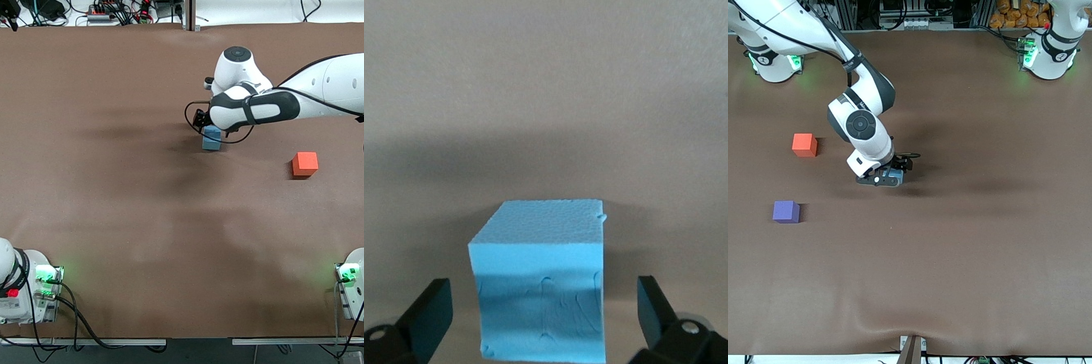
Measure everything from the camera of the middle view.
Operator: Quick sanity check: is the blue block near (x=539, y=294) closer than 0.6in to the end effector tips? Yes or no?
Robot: no
